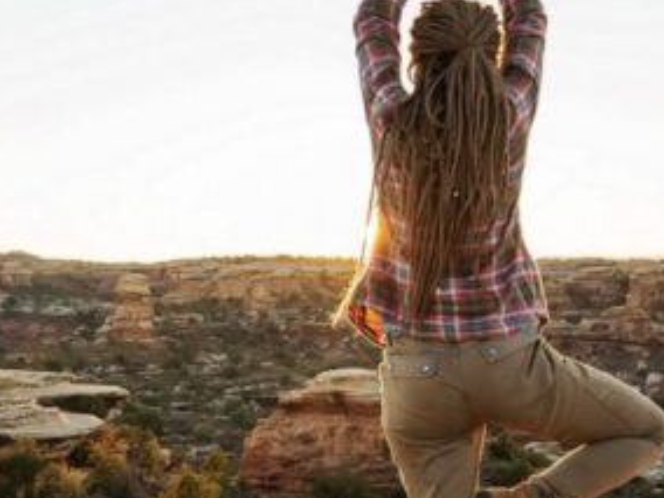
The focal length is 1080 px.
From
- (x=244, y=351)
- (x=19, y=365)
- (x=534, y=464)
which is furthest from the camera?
(x=244, y=351)

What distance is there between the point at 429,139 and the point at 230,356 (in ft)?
143

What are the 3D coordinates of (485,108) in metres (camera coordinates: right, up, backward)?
(0.36, 0.33, -2.65)

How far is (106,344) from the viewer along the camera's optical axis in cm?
4669

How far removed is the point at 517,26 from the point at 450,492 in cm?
121

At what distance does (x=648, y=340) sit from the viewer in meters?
46.3

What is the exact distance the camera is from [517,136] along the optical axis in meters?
2.77

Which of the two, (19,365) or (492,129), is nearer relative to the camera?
(492,129)

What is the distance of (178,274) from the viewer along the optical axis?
67138mm

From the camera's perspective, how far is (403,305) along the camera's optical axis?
2.72 m

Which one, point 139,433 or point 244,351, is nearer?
point 139,433

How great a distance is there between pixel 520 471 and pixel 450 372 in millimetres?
22761

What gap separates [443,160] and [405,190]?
0.45 feet

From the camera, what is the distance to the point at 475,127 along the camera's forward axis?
2.63 metres

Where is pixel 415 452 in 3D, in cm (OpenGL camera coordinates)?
(21, -52, -274)

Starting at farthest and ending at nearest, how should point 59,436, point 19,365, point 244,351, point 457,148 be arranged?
point 244,351
point 19,365
point 59,436
point 457,148

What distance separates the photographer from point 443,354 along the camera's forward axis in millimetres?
2642

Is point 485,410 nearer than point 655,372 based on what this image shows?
Yes

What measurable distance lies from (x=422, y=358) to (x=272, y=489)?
21.5m

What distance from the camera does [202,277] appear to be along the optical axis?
6561 centimetres

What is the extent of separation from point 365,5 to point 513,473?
22741 millimetres

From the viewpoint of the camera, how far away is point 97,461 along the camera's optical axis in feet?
74.1

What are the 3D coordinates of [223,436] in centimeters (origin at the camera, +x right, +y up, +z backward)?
(-324, -556, -3167)
